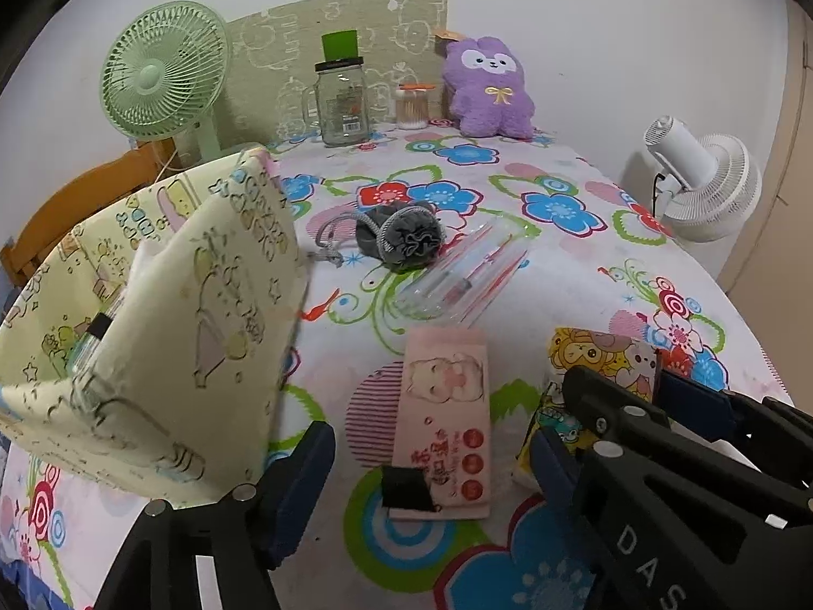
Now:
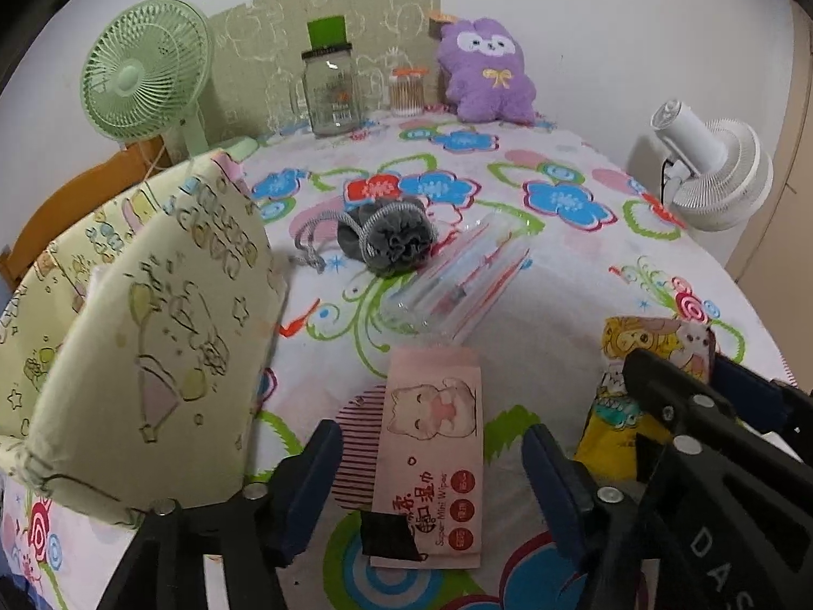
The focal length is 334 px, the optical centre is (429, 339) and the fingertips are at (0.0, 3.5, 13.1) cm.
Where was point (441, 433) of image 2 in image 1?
[453, 398]
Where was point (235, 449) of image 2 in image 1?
[264, 413]
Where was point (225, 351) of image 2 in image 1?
[262, 322]
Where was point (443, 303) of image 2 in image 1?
[452, 293]
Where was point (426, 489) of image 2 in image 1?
[441, 444]
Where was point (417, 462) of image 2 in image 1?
[432, 421]
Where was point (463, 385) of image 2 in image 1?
[471, 359]
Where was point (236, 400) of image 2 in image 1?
[267, 370]
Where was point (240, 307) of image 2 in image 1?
[274, 288]
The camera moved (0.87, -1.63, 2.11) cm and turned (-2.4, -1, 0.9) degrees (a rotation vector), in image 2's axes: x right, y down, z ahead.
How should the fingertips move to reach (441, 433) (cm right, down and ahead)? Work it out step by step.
Same point in image 1: (453, 398)
Lens distortion: small
Without the rotation = (453, 398) rotated by (2.4, 1, -0.9) degrees = (460, 383)
Disparity in y = 383 - 433 = -50 px
Pixels from centre = 383 - 339 = 44 px
Depth = (focal length × move down - pixels from centre × move ahead) / disparity = (334 × (-1.63) - 44 × 2.11) / (-50) = (-544.42 - 92.84) / (-50) = -637.26 / (-50) = 12.7 cm
Right of the camera = (x - centre x) × depth / focal length = (441 - 429) × 12.7 / 334 = 0.5 cm
Down from the camera = (y - centre y) × depth / focal length = (433 - 339) × 12.7 / 334 = 3.6 cm
From the fingertips = (right, down, depth) - fingertips = (0.5, 3.6, 12.7) - (0.0, 3.5, 13.1) = (0.5, 0.1, -0.4) cm
Between the fingers? yes
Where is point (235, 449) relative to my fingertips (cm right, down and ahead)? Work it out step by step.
Same point in image 1: (264, 413)
Lens distortion: too large to triangulate
Estimated depth ≈ 11.2 cm
Right of the camera ≈ -7.8 cm
Down from the camera ≈ 4.4 cm
From the fingertips = (right, down, depth) - fingertips = (-7.8, 4.4, 11.2) - (0.0, 3.5, 13.1) = (-7.8, 0.9, -1.9) cm
Between the fingers? no
